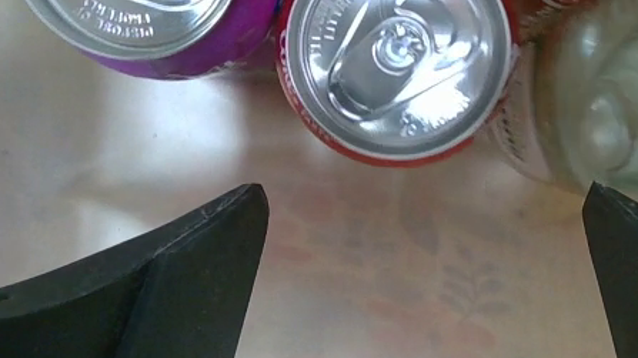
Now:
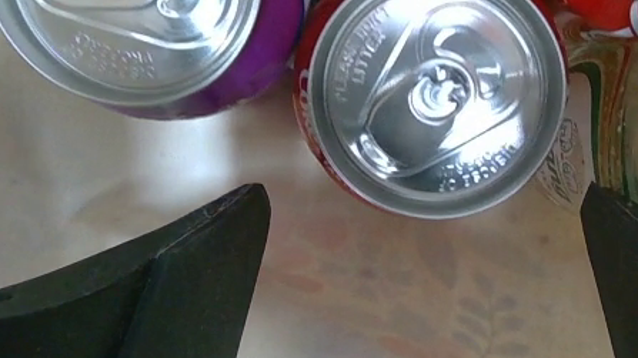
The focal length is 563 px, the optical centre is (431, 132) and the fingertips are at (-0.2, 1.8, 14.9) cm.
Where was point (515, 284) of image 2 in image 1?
[495, 252]
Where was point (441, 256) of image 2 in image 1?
[423, 227]
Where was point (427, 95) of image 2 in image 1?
[388, 49]
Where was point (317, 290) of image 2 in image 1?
[308, 259]
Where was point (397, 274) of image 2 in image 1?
[382, 244]
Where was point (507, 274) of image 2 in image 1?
[487, 243]
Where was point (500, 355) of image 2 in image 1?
[482, 314]
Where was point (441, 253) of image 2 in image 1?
[423, 225]
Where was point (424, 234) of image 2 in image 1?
[406, 208]
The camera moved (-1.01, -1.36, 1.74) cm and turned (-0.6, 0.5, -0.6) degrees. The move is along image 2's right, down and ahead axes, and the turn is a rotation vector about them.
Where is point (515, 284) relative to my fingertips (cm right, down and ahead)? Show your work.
Match in image 1: (495, 252)
Lens distortion: small
Without the rotation = (495, 252) rotated by (0.6, -0.5, 0.6) degrees = (489, 246)
Disparity in y = 246 - 284 = -38 px
Pixels from centre = 246 - 132 = 114 px
Depth = (focal length × move down - pixels from centre × move ahead) / disparity = (563 × (-1.36) - 114 × 1.74) / (-38) = (-765.68 - 198.36) / (-38) = -964.04 / (-38) = 25.4 cm
Right of the camera = (x - centre x) × depth / focal length = (515 - 431) × 25.4 / 563 = 3.8 cm
Down from the camera = (y - centre y) × depth / focal length = (284 - 132) × 25.4 / 563 = 6.9 cm
From the fingertips = (right, down, depth) - fingertips = (3.8, 6.9, 25.4) - (-0.2, 1.8, 14.9) = (4.0, 5.1, 10.5) cm
Would closing now pinch that exact spot? no
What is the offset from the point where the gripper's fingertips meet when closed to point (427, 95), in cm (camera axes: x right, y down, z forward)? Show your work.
Match in image 1: (388, 49)
Lens distortion: small
Without the rotation = (388, 49) rotated by (0.6, -0.5, 0.6) degrees = (384, 42)
Disparity in y = 42 - 95 = -53 px
Pixels from centre = 42 - 132 = -90 px
Depth = (focal length × move down - pixels from centre × move ahead) / disparity = (563 × (-1.36) - (-90) × 1.74) / (-53) = (-765.68 - (-156.6)) / (-53) = -609.08 / (-53) = 11.5 cm
Right of the camera = (x - centre x) × depth / focal length = (427 - 431) × 11.5 / 563 = -0.1 cm
Down from the camera = (y - centre y) × depth / focal length = (95 - 132) × 11.5 / 563 = -0.8 cm
From the fingertips = (right, down, depth) - fingertips = (-0.1, -0.8, 11.5) - (-0.2, 1.8, 14.9) = (0.1, -2.6, -3.4) cm
Would closing now pinch that exact spot? no
